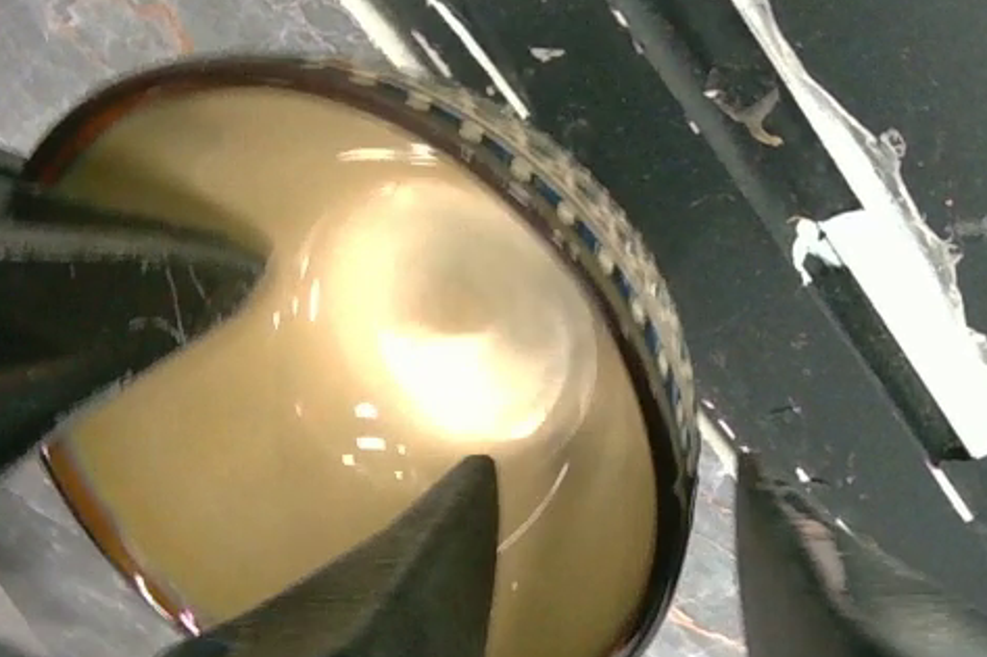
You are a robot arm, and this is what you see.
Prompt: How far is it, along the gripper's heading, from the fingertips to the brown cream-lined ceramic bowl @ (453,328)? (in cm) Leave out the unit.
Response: 3

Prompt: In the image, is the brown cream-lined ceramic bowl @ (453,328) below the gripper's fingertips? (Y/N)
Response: N

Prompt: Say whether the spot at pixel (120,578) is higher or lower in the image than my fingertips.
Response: lower

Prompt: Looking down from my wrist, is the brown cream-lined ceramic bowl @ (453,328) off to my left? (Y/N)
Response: Y

